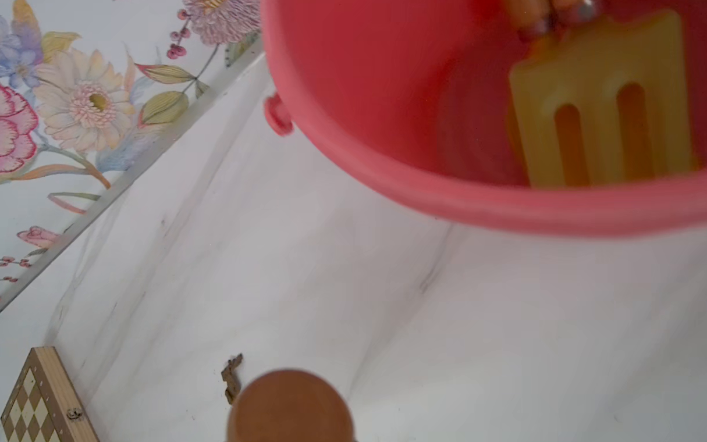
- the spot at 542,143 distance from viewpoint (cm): 23
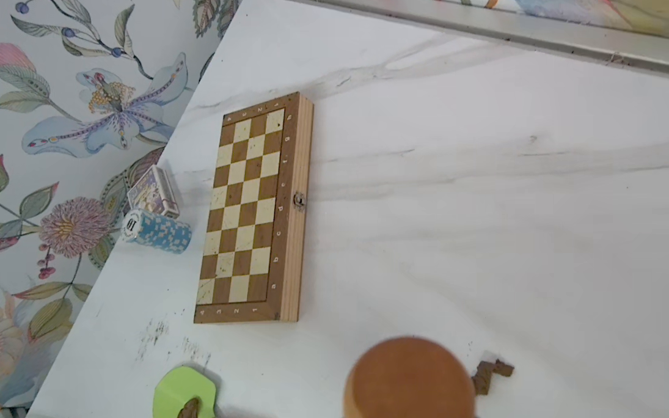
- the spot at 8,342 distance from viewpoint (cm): 69
